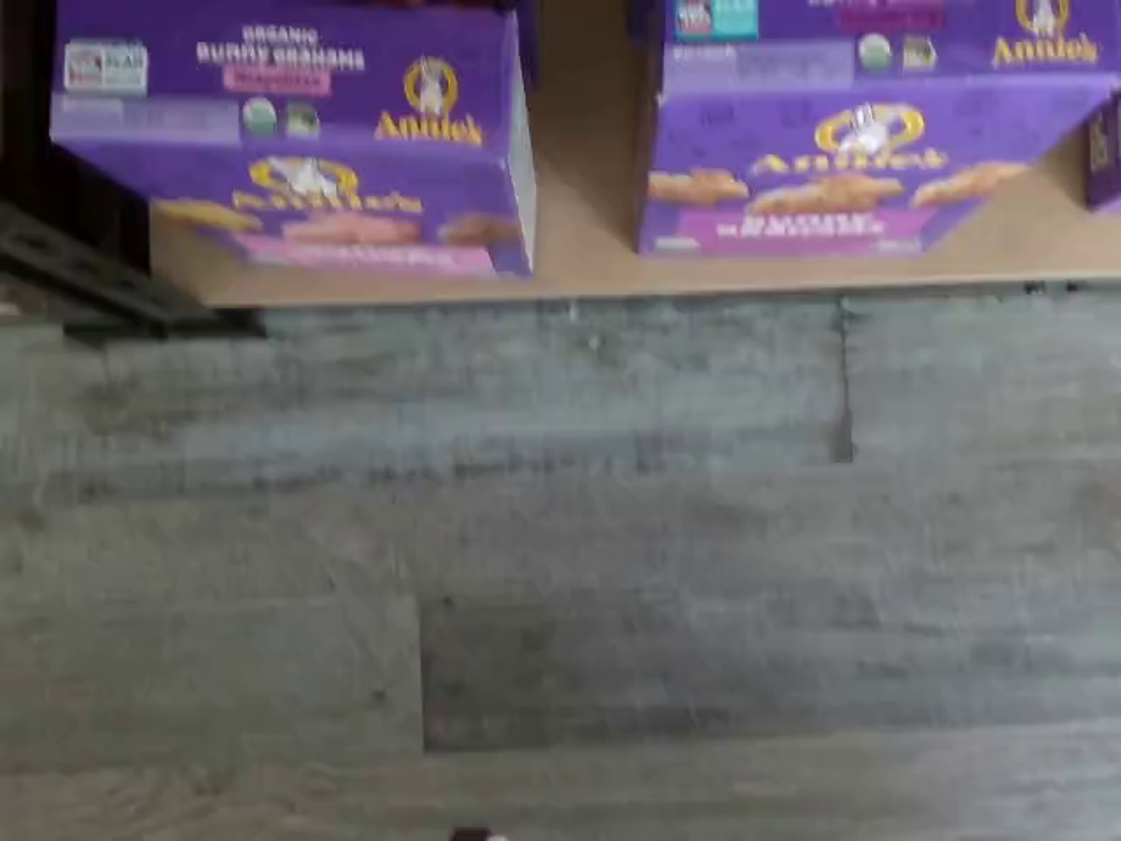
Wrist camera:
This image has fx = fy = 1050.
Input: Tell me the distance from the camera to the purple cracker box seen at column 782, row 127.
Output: 341 mm from the camera.
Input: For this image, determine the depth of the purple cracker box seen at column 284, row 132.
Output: Around 316 mm.
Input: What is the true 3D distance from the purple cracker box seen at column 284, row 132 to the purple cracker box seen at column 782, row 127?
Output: 155 mm or so.
